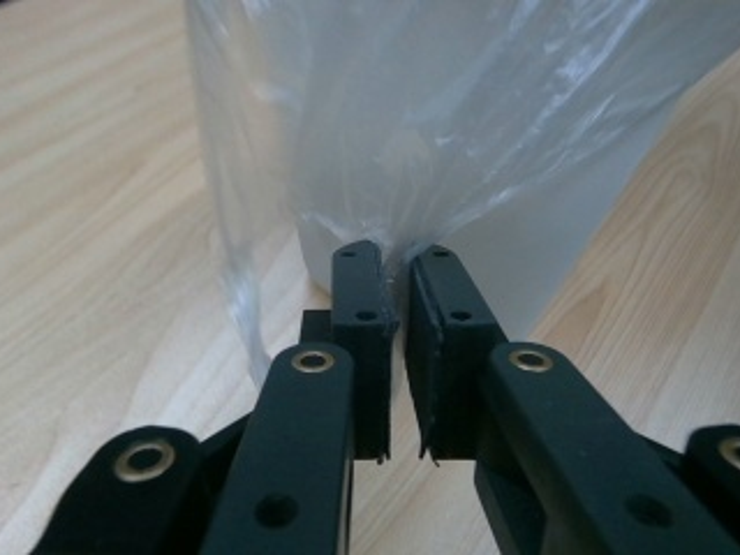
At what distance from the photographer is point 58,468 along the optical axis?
17.5 centimetres

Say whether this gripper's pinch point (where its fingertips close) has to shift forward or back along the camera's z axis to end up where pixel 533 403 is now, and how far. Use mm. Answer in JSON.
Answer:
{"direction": "back", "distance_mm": 49}

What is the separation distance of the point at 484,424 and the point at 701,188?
255 mm

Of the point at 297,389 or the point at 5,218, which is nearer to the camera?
the point at 297,389

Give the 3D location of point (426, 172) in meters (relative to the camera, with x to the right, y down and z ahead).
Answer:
(0.012, -0.022, 0.106)

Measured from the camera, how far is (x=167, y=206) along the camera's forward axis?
0.253 m

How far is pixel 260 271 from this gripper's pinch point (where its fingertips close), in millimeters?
130

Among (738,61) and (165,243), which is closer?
(165,243)

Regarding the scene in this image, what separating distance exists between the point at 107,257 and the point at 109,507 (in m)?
0.209

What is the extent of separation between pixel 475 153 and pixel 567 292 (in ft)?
0.468

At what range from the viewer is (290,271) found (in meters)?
0.230

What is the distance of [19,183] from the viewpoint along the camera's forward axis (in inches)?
10.24

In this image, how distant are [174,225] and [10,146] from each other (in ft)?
0.413

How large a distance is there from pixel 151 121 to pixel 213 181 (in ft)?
0.234

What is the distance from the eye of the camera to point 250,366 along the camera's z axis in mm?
197

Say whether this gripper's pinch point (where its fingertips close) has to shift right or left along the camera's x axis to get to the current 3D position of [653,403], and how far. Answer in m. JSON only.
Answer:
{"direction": "right", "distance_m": 0.102}

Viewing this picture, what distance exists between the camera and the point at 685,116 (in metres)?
0.308

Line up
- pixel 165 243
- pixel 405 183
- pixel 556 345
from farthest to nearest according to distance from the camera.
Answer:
pixel 165 243
pixel 556 345
pixel 405 183

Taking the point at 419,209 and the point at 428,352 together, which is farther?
the point at 419,209

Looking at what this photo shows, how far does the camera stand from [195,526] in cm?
5.5

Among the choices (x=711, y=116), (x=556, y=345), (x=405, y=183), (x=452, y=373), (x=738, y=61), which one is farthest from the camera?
(x=738, y=61)

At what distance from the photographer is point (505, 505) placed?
70mm

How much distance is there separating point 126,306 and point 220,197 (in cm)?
7.4

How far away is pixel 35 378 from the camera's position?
195 millimetres

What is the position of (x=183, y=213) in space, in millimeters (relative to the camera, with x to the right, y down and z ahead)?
(-95, -32, 250)

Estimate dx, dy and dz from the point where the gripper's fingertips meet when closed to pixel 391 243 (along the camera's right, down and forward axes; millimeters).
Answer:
(-1, -14, 2)

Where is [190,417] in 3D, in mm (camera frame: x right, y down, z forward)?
(-68, 53, 187)
